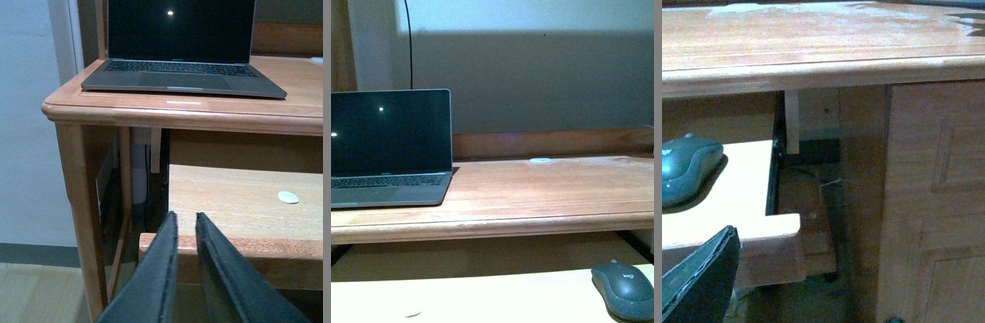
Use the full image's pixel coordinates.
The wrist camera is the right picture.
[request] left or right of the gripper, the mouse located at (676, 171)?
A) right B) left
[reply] B
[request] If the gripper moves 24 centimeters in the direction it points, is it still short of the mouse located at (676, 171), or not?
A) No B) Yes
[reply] A
